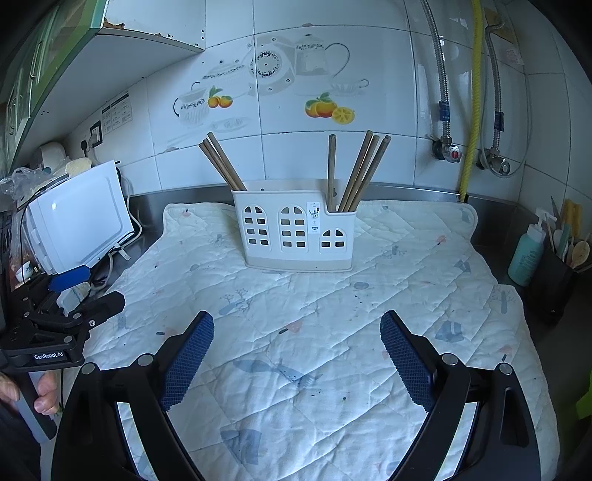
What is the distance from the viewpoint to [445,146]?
33.0 cm

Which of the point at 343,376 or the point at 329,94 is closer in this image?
the point at 343,376

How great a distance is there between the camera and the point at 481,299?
0.896 feet

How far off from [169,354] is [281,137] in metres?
0.468

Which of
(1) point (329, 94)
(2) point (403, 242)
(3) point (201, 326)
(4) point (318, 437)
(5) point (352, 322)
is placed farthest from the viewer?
(2) point (403, 242)

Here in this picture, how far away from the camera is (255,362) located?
0.242m

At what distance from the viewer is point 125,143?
0.503m

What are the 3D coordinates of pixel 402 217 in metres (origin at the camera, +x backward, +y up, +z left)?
(-0.439, 0.073, -0.224)

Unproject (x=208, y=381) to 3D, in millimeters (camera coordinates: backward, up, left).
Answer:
(-217, -149, 100)

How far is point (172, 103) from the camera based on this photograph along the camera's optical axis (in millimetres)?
426

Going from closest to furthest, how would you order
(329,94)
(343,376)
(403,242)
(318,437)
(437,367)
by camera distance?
(437,367) < (318,437) < (343,376) < (329,94) < (403,242)

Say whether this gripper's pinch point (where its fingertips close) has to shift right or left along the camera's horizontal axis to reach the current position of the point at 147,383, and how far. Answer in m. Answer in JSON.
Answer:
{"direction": "left", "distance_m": 0.051}

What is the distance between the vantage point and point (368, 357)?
236 mm

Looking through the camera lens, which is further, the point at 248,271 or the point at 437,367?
the point at 248,271

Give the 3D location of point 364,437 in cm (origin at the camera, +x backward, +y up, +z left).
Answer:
(-15.3, -17.5, -6.5)

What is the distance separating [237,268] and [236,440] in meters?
0.297

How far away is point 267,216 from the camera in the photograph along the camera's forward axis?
0.349 m

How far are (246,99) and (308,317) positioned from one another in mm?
450

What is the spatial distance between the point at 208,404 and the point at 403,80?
0.609 meters

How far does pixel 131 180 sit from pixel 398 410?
84.7 centimetres

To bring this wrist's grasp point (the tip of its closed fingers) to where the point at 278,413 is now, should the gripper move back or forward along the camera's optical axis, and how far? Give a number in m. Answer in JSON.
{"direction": "forward", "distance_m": 0.057}

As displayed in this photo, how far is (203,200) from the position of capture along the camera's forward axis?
1.747ft

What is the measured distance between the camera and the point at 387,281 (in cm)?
35.0

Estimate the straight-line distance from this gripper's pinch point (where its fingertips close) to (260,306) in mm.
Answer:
205

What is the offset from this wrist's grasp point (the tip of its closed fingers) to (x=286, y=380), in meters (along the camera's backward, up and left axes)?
(-0.090, -0.104, 0.010)

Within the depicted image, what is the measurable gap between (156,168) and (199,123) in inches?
7.98

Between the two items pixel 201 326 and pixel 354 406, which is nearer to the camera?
pixel 201 326
